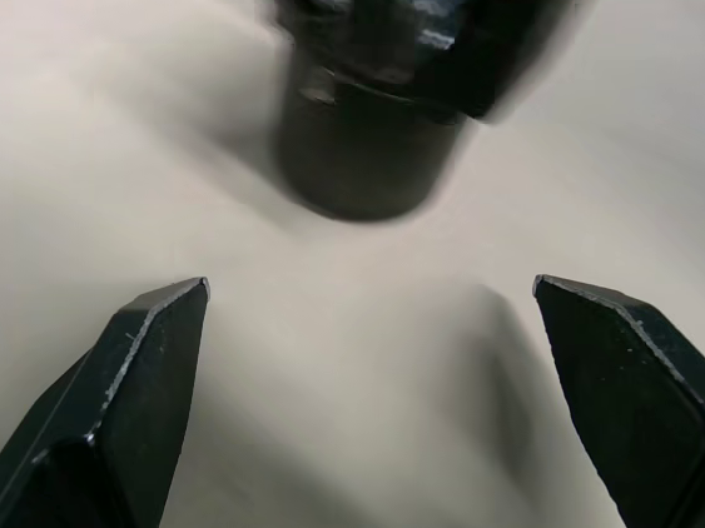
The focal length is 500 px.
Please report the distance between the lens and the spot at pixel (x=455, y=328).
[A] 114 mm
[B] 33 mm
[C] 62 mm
A
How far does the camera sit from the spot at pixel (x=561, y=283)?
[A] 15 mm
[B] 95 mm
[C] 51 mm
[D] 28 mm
B
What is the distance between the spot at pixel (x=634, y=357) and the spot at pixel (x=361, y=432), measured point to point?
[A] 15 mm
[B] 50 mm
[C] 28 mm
B
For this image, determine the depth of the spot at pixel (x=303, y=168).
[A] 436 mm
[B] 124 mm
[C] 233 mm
B
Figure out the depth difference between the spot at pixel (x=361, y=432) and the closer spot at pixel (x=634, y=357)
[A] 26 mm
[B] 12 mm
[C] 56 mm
A
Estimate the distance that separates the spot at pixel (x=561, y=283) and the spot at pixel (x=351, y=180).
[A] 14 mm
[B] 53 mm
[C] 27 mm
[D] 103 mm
B
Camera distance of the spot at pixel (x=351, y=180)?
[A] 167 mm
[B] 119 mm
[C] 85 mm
B
